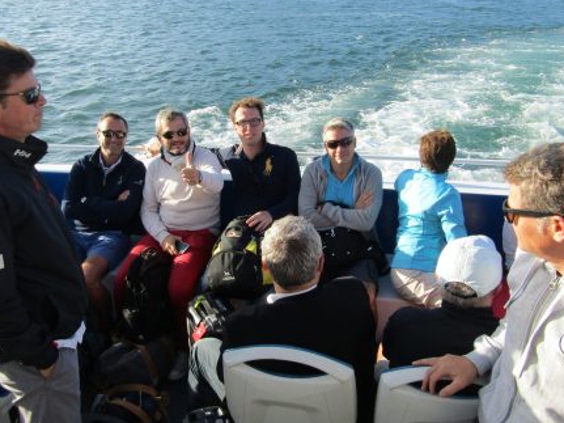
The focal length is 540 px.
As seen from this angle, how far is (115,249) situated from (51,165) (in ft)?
3.28

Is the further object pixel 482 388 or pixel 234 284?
pixel 234 284

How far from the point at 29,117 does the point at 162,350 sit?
131cm

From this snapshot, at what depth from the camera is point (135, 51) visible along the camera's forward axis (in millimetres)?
16248

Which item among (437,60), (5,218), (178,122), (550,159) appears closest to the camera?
(550,159)

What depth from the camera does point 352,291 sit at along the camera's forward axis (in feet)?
5.61

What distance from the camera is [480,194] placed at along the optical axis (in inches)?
118

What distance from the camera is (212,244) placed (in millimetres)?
2986

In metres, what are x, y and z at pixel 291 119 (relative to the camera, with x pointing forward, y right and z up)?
(7.82, 0.13, 1.34)

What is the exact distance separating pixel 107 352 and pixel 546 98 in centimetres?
784

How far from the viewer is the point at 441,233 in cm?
273

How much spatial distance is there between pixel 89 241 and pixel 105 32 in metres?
20.4

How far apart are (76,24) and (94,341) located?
25.2m

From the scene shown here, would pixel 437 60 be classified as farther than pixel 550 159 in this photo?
Yes

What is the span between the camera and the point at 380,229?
10.8 feet

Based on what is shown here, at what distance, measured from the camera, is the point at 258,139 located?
302 centimetres

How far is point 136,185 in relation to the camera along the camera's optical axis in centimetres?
310

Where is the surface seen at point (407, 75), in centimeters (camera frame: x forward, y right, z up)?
(1030, 241, 261)

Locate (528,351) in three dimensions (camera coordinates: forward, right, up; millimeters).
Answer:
(1283, 570, -323)

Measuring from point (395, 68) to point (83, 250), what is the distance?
30.8 ft

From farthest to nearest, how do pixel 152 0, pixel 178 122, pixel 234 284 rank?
pixel 152 0, pixel 178 122, pixel 234 284

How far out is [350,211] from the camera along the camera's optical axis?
2.88 meters

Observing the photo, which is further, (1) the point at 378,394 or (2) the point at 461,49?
(2) the point at 461,49
